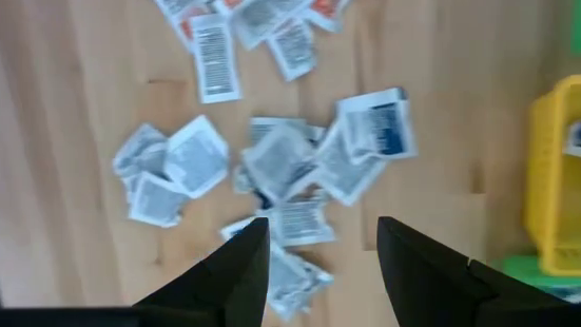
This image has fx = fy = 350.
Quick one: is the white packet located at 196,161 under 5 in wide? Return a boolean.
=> True
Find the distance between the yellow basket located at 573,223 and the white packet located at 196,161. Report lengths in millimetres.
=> 286
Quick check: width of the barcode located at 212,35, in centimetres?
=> 2.1
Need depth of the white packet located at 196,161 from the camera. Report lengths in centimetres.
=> 28.4
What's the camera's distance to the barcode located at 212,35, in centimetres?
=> 26.3
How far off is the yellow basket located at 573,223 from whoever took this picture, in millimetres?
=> 242
